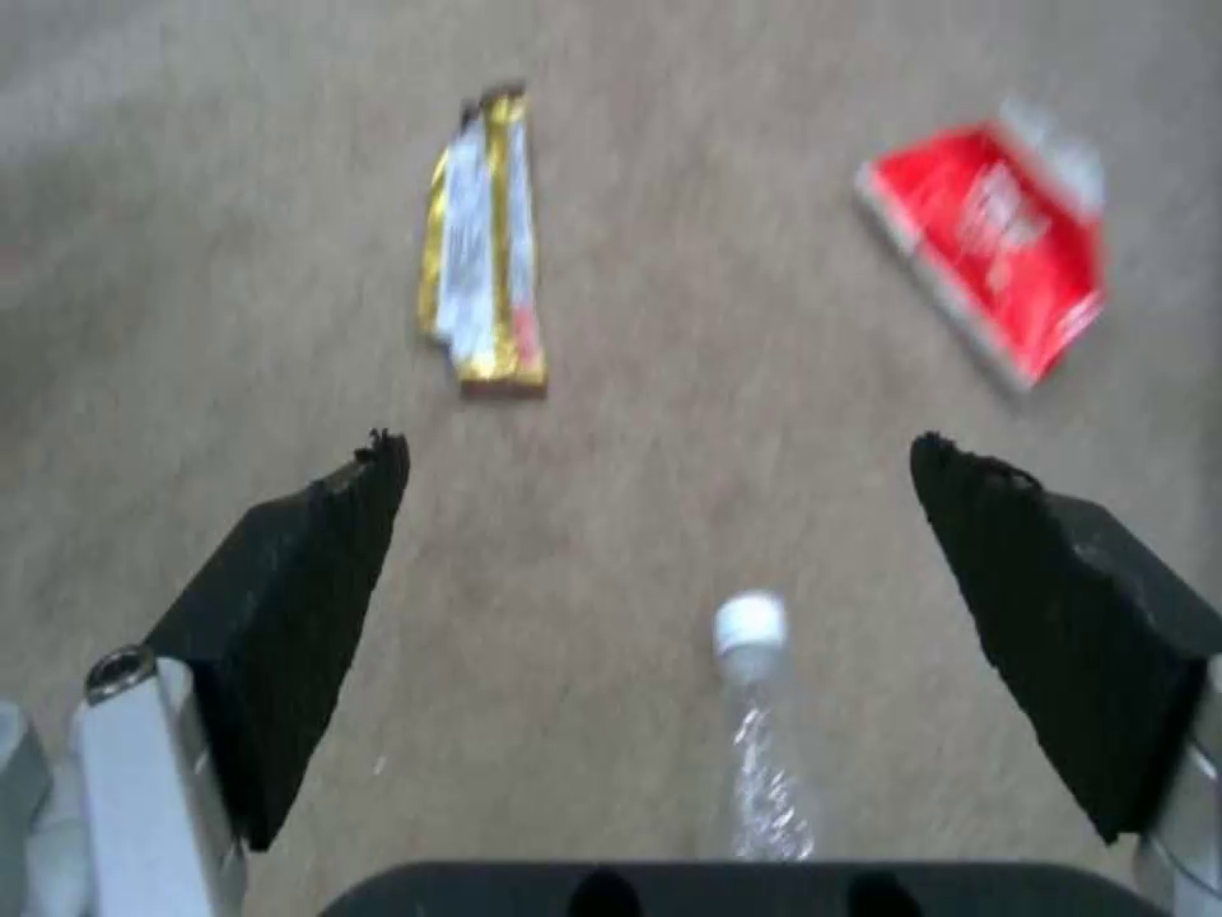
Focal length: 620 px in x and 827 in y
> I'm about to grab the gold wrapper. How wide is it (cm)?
7.1 cm.
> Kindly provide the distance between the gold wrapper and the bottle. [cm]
26.9 cm.
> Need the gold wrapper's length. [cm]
18.1 cm.
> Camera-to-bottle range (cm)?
28.2 cm.
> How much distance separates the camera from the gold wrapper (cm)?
38.9 cm.
